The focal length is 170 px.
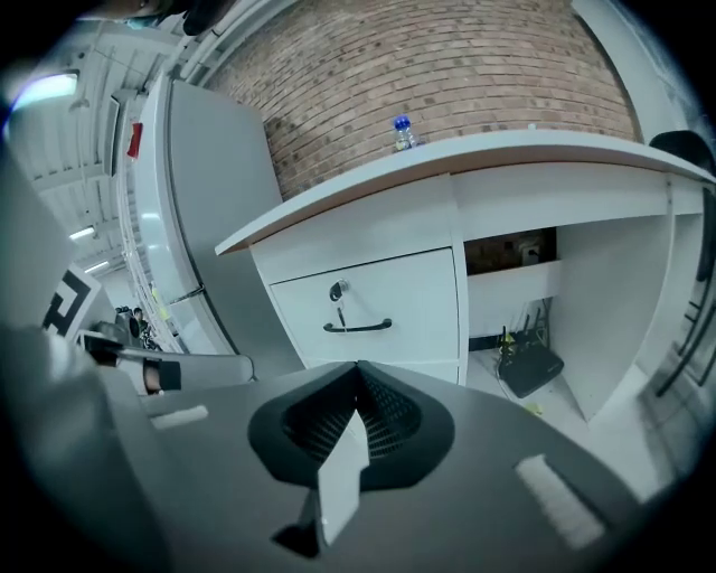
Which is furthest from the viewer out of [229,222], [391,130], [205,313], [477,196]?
[391,130]

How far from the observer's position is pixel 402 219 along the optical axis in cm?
18.0

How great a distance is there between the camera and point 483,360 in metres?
0.661

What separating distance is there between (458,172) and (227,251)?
0.329 m

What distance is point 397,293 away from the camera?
21.5 cm

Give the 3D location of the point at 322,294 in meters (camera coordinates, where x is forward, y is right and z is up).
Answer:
(0.255, -0.056, -0.022)

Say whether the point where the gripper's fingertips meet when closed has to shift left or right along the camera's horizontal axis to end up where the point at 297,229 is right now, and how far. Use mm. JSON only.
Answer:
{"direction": "left", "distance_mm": 81}

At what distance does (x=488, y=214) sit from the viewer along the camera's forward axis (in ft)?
0.513

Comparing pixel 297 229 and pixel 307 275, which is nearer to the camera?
pixel 297 229

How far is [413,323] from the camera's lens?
0.223m

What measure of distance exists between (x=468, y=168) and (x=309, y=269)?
0.237 metres

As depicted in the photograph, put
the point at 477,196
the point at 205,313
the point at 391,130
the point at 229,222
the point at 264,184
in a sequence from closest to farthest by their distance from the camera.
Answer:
1. the point at 477,196
2. the point at 205,313
3. the point at 229,222
4. the point at 391,130
5. the point at 264,184

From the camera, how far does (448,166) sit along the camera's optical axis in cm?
12.3

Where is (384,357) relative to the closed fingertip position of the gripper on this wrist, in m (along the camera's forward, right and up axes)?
(0.156, 0.048, -0.073)

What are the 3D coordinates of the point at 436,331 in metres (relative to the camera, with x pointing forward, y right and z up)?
(0.216, 0.107, -0.070)

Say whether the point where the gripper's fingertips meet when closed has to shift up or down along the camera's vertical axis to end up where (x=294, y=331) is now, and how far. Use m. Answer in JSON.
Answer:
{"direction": "down", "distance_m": 0.047}

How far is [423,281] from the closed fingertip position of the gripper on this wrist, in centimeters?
13.5

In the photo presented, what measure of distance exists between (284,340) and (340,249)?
578 millimetres

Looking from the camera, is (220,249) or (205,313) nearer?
(220,249)

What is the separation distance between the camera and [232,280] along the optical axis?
47.3 cm

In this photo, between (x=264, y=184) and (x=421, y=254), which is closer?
(x=421, y=254)

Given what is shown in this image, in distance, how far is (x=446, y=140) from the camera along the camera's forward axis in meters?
0.092

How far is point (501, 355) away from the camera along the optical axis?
61.0 centimetres

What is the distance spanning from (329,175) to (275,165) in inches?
13.43

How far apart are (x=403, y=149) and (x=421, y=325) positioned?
0.398 m

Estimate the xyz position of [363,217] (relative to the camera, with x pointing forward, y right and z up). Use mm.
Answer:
(192, 4, 74)

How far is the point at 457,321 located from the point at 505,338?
0.727 m
